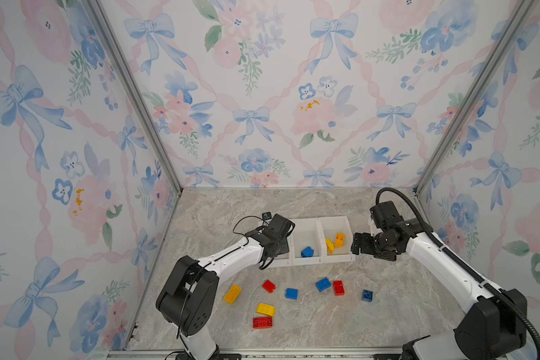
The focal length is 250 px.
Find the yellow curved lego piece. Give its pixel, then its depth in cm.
(330, 244), 100.2 cm
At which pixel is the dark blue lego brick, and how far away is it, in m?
(367, 295), 0.887 m
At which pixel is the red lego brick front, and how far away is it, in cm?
(259, 322), 82.5 cm
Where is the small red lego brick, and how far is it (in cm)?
(269, 286), 91.6 cm
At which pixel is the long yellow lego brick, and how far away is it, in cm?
(235, 290), 89.0 cm
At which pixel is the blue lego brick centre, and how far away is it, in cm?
(290, 293), 90.6 cm
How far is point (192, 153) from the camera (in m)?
1.11
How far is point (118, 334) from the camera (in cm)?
82.8
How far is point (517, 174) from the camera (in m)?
0.74
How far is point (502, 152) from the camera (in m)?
0.79
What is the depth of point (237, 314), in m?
0.86
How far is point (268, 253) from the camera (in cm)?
66.3
